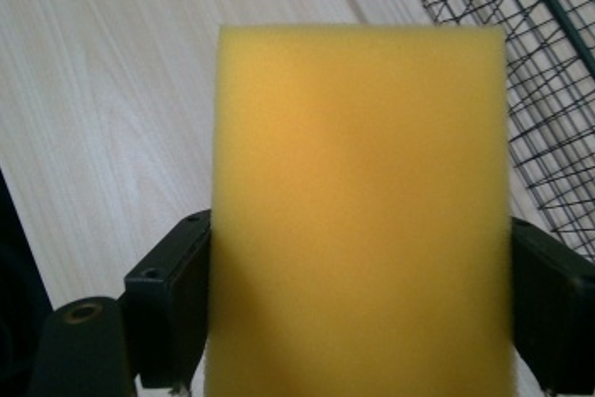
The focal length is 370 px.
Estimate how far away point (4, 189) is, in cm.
26.4
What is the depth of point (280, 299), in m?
0.078
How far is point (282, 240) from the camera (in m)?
0.079
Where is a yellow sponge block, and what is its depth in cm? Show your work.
Position in the image: (363, 223)
Edge pixels: (212, 215), (507, 215)
Span in pixels = 507 - 212 = 295 px
Physical span ≈ 6.4 cm
Depth = focal length × physical span / span in pixels = 370 × 6.4 / 295 = 8.0 cm
